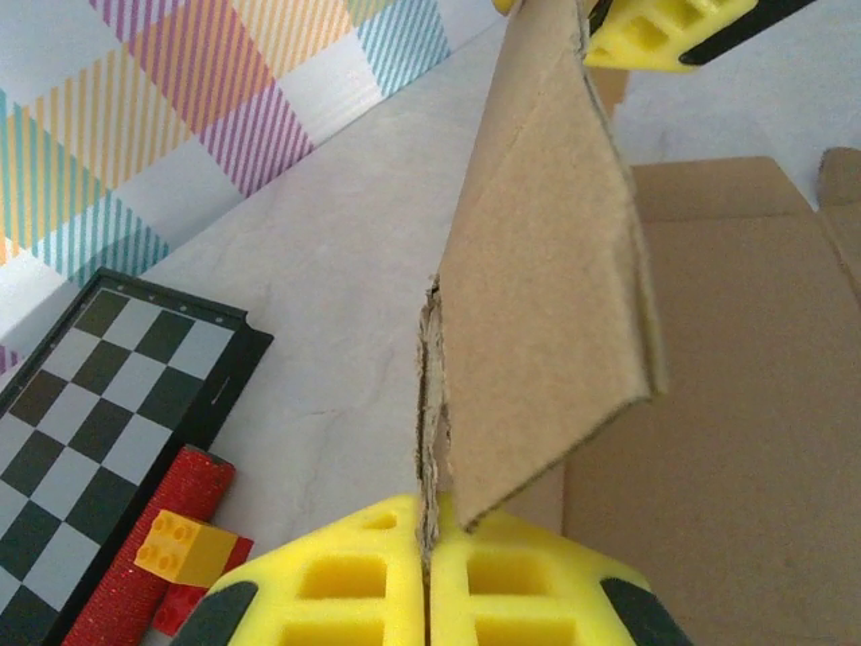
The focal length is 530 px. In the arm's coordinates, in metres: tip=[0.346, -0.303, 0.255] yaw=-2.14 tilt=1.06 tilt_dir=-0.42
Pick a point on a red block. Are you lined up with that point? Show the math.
Red block: at (182, 485)
Where the gripper would land, going straight down: (535, 625)
Error right in the picture ~ -0.212 m
Error up in the picture ~ 0.081 m
Picture right, in the arm's axes = (cos(yaw), sin(yaw)) = (cos(-2.14), sin(-2.14)) = (-0.539, -0.842)
Picture up, in the arm's axes = (-sin(yaw), cos(yaw)) = (0.842, -0.539)
Move = error right * picture right + error up * picture up = -0.212 * (-0.539, -0.842) + 0.081 * (0.842, -0.539) = (0.182, 0.135) m
Target = tip + move = (0.346, -0.303) + (0.182, 0.135) = (0.528, -0.168) m
Length of the move = sqrt(0.182**2 + 0.135**2) = 0.227 m
Lined up (within 0.02 m)? 0.227 >= 0.02, so no
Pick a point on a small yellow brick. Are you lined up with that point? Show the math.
Small yellow brick: at (186, 545)
Where the gripper would land, going straight down: (535, 625)
Error right in the picture ~ -0.184 m
Error up in the picture ~ 0.039 m
Picture right, in the arm's axes = (cos(yaw), sin(yaw)) = (cos(-2.14), sin(-2.14)) = (-0.539, -0.842)
Picture up, in the arm's axes = (-sin(yaw), cos(yaw)) = (0.842, -0.539)
Move = error right * picture right + error up * picture up = -0.184 * (-0.539, -0.842) + 0.039 * (0.842, -0.539) = (0.132, 0.134) m
Target = tip + move = (0.346, -0.303) + (0.132, 0.134) = (0.478, -0.169) m
Length of the move = sqrt(0.132**2 + 0.134**2) = 0.188 m
Lined up (within 0.02 m)? 0.188 >= 0.02, so no
